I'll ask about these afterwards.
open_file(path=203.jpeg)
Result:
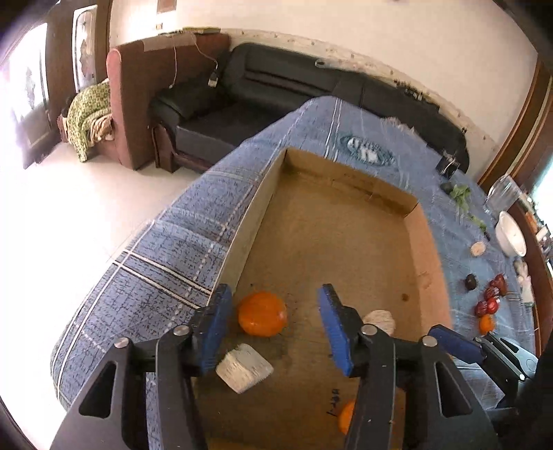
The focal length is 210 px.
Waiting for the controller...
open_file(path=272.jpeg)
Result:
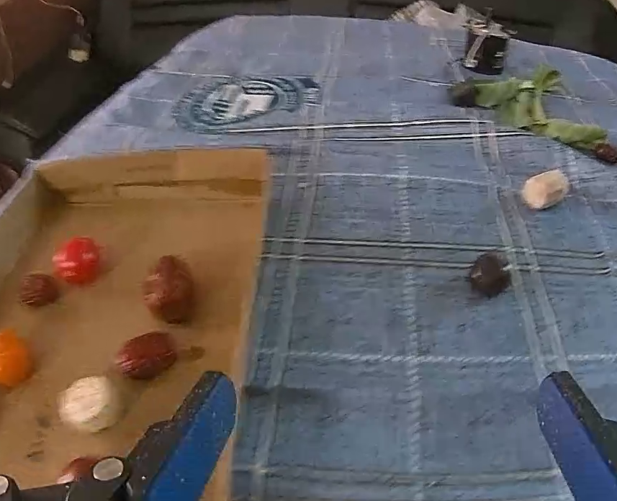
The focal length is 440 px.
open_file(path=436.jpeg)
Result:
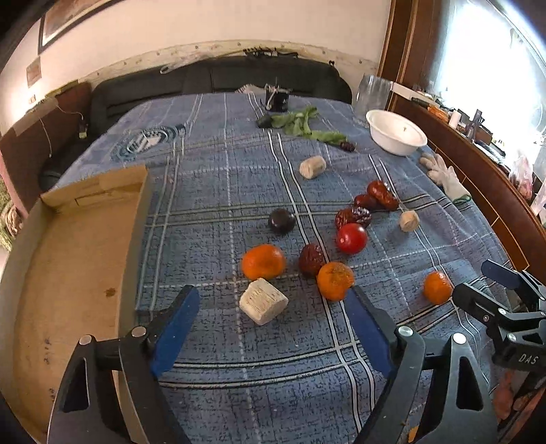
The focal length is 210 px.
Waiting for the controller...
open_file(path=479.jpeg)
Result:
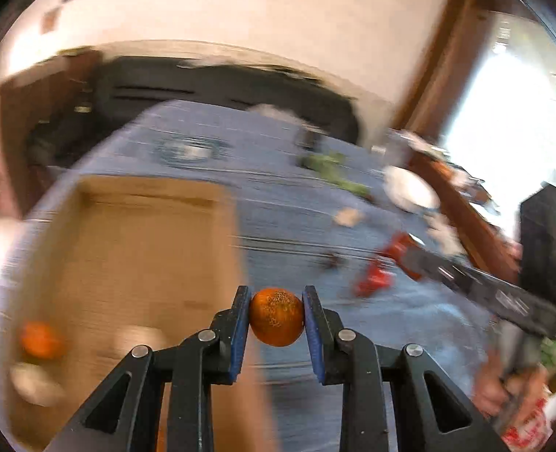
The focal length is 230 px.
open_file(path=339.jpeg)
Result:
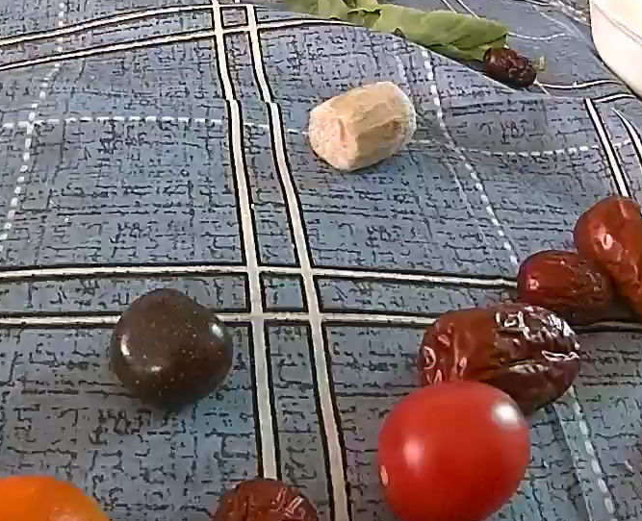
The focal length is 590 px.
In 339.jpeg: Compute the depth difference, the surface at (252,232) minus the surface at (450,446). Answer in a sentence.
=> The distance from the camera to the surface at (252,232) minus the distance to the surface at (450,446) comes out to 6.5 centimetres.
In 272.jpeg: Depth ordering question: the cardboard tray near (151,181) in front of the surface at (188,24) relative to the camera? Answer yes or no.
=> Yes
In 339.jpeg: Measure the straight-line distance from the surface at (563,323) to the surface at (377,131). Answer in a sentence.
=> A string stretched from the surface at (563,323) to the surface at (377,131) would measure 8.5 centimetres.
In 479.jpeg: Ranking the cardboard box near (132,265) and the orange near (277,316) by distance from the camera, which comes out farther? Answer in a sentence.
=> Between the cardboard box near (132,265) and the orange near (277,316), the one lying at greater depth is the cardboard box.
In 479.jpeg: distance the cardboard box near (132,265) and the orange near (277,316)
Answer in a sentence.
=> A straight line from the cardboard box near (132,265) to the orange near (277,316) would be 16.4 centimetres long.
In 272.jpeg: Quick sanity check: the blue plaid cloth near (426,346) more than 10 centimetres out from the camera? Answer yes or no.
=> Yes
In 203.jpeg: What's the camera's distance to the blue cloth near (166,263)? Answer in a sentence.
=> From the lens, the blue cloth near (166,263) is about 15.7 centimetres away.
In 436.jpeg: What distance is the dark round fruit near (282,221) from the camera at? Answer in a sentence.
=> The dark round fruit near (282,221) has a depth from the camera of 19.9 centimetres.
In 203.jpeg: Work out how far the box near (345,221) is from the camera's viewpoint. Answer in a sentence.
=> Relative to the camera, the box near (345,221) sits at a depth of 23.5 centimetres.
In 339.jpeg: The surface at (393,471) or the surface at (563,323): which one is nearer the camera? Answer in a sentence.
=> Between the surface at (393,471) and the surface at (563,323), the one closer to the camera is the surface at (393,471).
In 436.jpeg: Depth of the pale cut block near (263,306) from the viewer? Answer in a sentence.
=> The camera sees the pale cut block near (263,306) at a depth of 12.9 centimetres.
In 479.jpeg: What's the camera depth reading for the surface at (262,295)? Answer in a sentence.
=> In camera coordinates, the surface at (262,295) has a depth of 11.2 centimetres.
